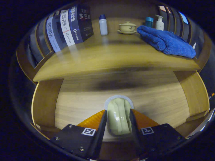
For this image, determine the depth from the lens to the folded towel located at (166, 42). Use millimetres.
101 millimetres
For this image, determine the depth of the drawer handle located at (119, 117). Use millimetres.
122 millimetres
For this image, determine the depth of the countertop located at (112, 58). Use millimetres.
133 millimetres
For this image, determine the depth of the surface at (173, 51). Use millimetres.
106 millimetres
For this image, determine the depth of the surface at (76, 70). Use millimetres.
122 millimetres
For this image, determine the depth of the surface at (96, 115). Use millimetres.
113 millimetres
